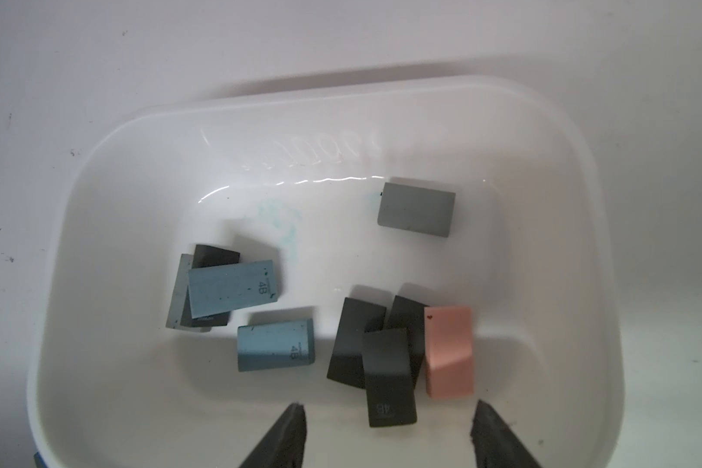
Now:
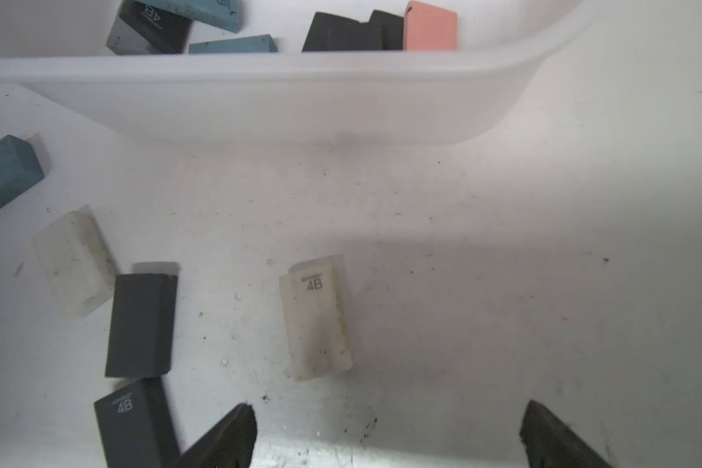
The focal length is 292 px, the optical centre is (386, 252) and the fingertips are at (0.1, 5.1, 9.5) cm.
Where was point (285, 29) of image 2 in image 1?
[318, 291]
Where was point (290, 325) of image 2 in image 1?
out of view
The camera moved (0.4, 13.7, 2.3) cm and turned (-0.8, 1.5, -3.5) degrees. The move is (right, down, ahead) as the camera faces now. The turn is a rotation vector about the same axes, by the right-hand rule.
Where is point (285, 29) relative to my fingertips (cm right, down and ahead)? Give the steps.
Same point in image 1: (318, 291)
Lens distortion: small
Without the rotation = (318, 291) rotated by (0.8, -1.5, 3.5) degrees = (308, 283)
Disparity in y = 283 - 29 = 254 px
Pixels from centre = 283 - 252 = 31 px
Depth = (focal length * move down - pixels from centre * move ahead) / disparity = (292 * 13.7 - 31 * 2.3) / 254 = (4000.4 - 71.3) / 254 = 3929.1 / 254 = 15.5 cm
Right of the camera ~ -5.4 cm
Down from the camera ~ -11.1 cm
From the fingertips = (right, down, depth) - fingertips = (-5.4, -11.1, 15.5) - (0.1, 5.1, 9.5) = (-5.5, -16.2, 6.0) cm
If I closed now, would that point be between the fingertips? no
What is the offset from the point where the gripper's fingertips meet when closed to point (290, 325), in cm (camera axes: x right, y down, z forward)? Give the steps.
Same point in image 1: out of view, so can't triangulate
Depth by eye ~ 13.0 cm
Right of the camera ~ -4.3 cm
Down from the camera ~ 3.0 cm
From the fingertips = (right, down, depth) - fingertips = (-4.3, 3.0, 13.0) - (0.1, 5.1, 9.5) = (-4.4, -2.1, 3.5) cm
If I closed now, would that point be between the fingertips? no
